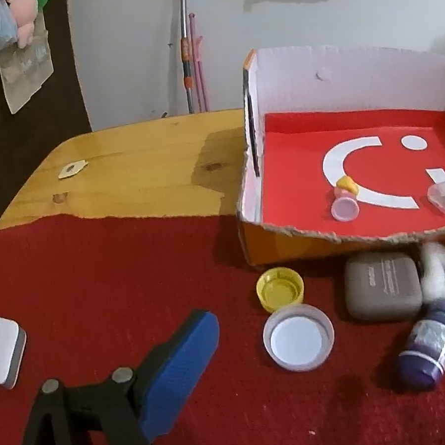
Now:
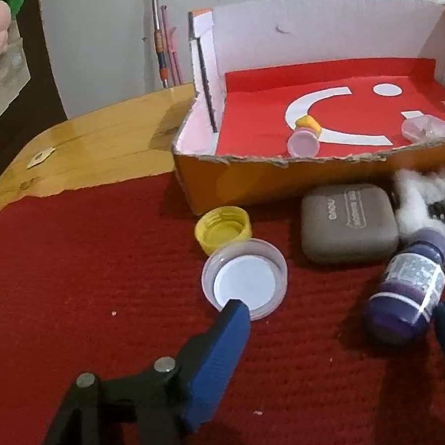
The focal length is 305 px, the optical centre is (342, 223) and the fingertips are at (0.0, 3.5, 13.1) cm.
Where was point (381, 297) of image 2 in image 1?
[409, 355]
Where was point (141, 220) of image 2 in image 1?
[196, 264]
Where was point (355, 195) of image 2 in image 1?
[390, 264]
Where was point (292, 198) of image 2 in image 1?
[335, 257]
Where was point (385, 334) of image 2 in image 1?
[411, 381]
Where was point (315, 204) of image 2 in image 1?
[358, 271]
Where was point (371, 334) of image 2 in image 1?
[399, 379]
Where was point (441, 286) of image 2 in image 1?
out of view
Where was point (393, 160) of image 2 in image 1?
[423, 240]
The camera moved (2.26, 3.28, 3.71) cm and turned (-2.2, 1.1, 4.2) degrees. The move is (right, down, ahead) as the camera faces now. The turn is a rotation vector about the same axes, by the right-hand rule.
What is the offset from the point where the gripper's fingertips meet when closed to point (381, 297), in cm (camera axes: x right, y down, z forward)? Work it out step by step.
Match in image 1: (409, 355)
Lens distortion: too large to triangulate
Estimated depth ≈ 11.5 cm
Right of the camera = (x − centre x) × depth / focal length = (381 − 342) × 11.5 / 305 = 1.5 cm
Down from the camera = (y − centre y) × depth / focal length = (297 − 223) × 11.5 / 305 = 2.8 cm
From the fingertips = (right, down, depth) − fingertips = (1.5, 2.8, 11.5) − (0.0, 3.5, 13.1) = (1.5, -0.7, -1.6) cm
Between the fingers? maybe
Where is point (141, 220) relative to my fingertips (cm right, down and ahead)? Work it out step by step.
Match in image 1: (196, 264)
Lens distortion: too large to triangulate
Estimated depth ≈ 17.4 cm
Right of the camera ≈ -13.5 cm
Down from the camera ≈ -0.2 cm
From the fingertips = (right, down, depth) − fingertips = (-13.5, -0.2, 17.4) − (0.0, 3.5, 13.1) = (-13.5, -3.7, 4.3) cm
Between the fingers? no
